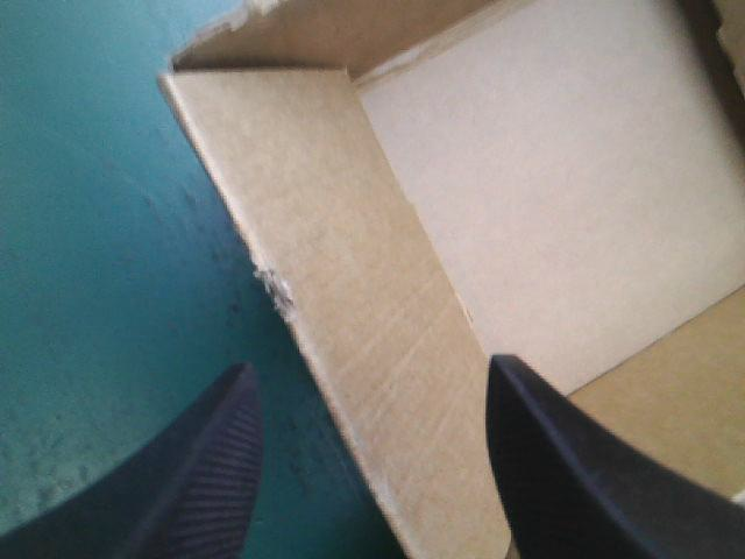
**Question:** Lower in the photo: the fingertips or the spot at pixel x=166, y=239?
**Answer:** the fingertips

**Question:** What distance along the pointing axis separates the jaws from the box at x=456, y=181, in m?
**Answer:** 0.167

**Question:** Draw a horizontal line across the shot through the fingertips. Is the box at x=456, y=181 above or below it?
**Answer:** above

